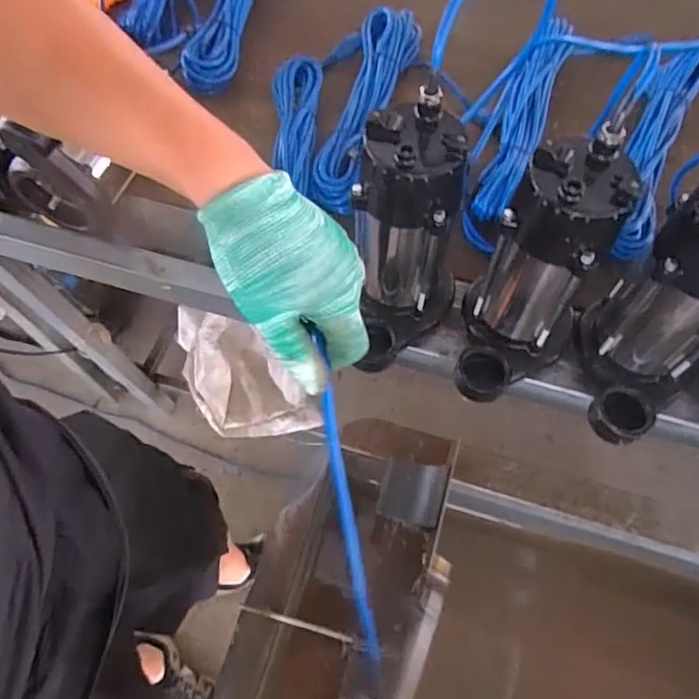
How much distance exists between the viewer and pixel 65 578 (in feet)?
1.292

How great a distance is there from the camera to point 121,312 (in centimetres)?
139.5

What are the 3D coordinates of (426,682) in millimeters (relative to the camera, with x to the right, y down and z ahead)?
(105, 458, 766)

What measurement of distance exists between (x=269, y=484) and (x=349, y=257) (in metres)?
1.090

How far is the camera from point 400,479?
1.794 feet

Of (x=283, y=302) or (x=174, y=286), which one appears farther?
(x=174, y=286)

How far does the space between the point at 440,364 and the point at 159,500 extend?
1.126ft

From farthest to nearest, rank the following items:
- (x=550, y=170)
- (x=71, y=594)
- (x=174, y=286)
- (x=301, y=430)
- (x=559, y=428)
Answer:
(x=559, y=428), (x=301, y=430), (x=174, y=286), (x=550, y=170), (x=71, y=594)

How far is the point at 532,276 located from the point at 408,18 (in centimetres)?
50.7

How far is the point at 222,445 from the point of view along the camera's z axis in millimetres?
1371

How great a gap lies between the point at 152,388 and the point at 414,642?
109.0 centimetres

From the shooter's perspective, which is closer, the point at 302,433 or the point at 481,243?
the point at 481,243

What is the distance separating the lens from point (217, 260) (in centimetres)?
33.4

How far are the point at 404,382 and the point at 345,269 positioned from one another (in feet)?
3.567

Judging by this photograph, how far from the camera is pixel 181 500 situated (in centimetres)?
63.9

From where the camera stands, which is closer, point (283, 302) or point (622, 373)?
point (283, 302)

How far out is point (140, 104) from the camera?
0.312 m

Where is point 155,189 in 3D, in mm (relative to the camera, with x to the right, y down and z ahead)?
(-247, -204, 709)

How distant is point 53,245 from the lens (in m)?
0.683

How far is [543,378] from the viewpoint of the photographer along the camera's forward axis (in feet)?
1.973

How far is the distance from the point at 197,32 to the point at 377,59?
0.831ft

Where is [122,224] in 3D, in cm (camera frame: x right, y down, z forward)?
(-29.5, -16.3, 72.3)

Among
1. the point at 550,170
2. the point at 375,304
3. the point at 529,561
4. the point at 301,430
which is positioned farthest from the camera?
the point at 301,430
